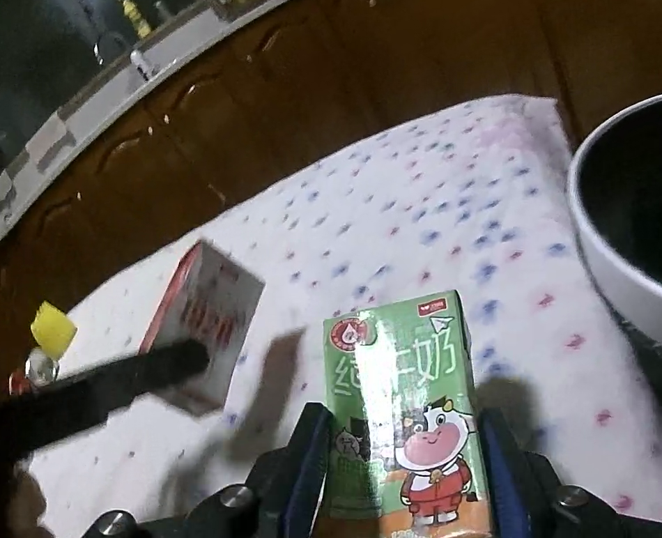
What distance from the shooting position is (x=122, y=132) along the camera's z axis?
1.331 m

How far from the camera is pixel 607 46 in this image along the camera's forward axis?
51.3cm

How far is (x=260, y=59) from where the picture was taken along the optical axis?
4.529ft

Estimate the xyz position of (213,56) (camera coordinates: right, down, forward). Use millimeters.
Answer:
(-429, -737, 1327)

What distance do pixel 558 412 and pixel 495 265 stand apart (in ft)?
0.298

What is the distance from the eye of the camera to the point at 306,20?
1.364 metres

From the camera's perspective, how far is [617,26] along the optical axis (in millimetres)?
468

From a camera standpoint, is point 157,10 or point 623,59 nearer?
point 623,59

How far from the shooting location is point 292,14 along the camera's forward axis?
134.2 centimetres

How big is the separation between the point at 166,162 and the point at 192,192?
0.489 feet

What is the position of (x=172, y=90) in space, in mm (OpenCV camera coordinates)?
(-565, -617, 1332)

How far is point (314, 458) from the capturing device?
0.095m

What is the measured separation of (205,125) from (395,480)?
4.942 feet

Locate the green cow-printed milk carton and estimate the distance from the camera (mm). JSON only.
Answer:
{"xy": [405, 419], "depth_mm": 110}

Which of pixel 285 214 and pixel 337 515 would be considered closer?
pixel 337 515

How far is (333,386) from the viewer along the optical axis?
12.9 centimetres

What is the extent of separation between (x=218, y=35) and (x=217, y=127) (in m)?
0.331

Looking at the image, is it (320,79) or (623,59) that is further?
(320,79)
